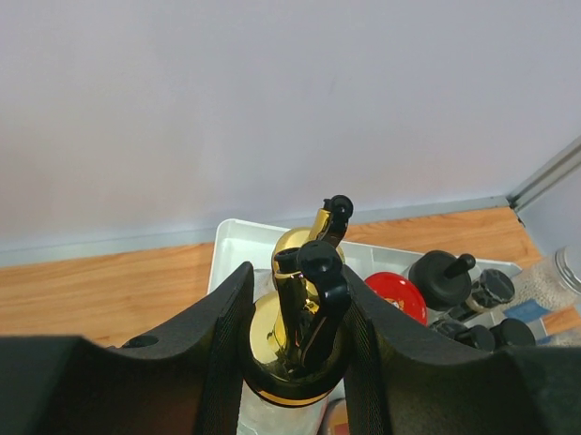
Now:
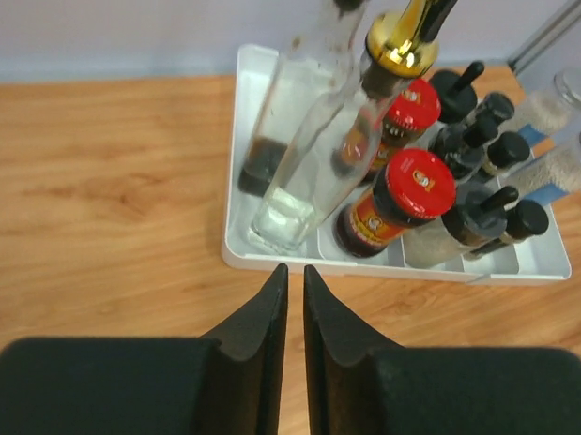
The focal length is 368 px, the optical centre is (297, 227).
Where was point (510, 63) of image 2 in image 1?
[510, 199]
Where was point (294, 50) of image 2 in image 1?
hidden
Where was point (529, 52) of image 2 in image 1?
[529, 191]
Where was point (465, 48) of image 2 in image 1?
[459, 188]
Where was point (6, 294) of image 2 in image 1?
out of view
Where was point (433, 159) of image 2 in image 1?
hidden
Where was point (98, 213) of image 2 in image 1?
hidden
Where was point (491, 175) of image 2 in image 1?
hidden
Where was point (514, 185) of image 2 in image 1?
hidden
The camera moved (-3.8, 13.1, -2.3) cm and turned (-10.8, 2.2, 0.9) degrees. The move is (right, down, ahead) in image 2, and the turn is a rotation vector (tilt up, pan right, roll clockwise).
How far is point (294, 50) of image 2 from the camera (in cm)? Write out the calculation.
Match in image 1: hidden, so can't triangulate
Depth ≈ 25.3 cm
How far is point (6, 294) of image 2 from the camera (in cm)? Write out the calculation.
Match in image 1: out of view, so can't triangulate
Depth ≈ 31.2 cm
